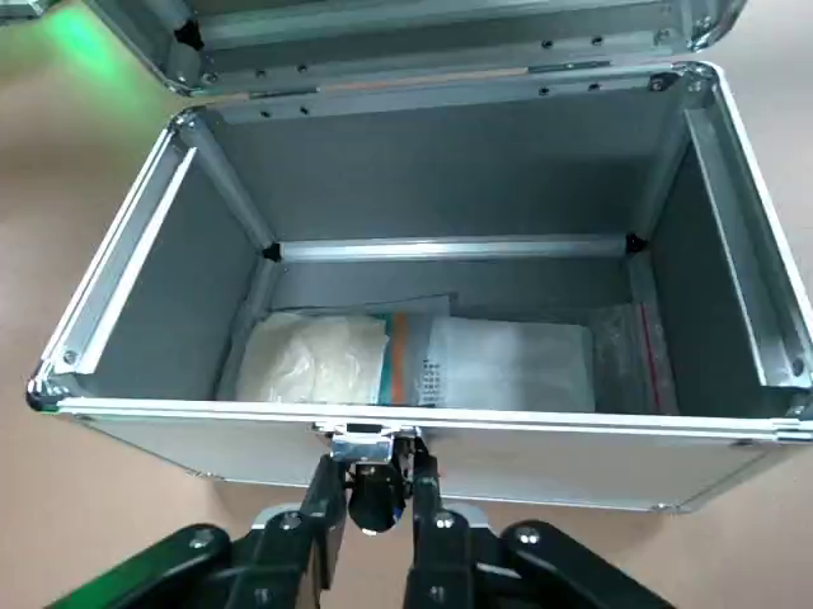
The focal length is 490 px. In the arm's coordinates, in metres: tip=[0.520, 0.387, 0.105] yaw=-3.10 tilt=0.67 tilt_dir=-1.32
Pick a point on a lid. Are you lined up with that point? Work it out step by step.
Lid: at (210, 47)
Going straight down, the gripper lands at: (381, 478)
Gap right in the picture ≈ -0.083 m
Gap up in the picture ≈ 0.200 m
Picture right, in the arm's axes = (cos(yaw), sin(yaw)) = (cos(-3.10), sin(-3.10)) = (-0.999, -0.042)
Picture up, in the arm's axes = (-sin(yaw), cos(yaw)) = (0.042, -0.999)
Move = gap right × picture right + gap up × picture up = -0.083 × (-0.999, -0.042) + 0.200 × (0.042, -0.999) = (0.091, -0.196) m
Goal = tip + move = (0.520, 0.387) + (0.091, -0.196) = (0.611, 0.191) m
Length of the move = √(0.091² + (-0.196)²) = 0.216 m
Lined up (within 0.02 m)? 0.216 ≥ 0.02, so no
